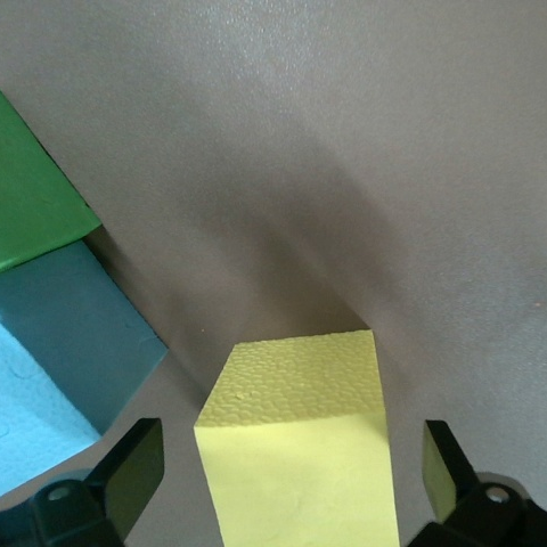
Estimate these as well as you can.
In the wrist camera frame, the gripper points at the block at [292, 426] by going up.
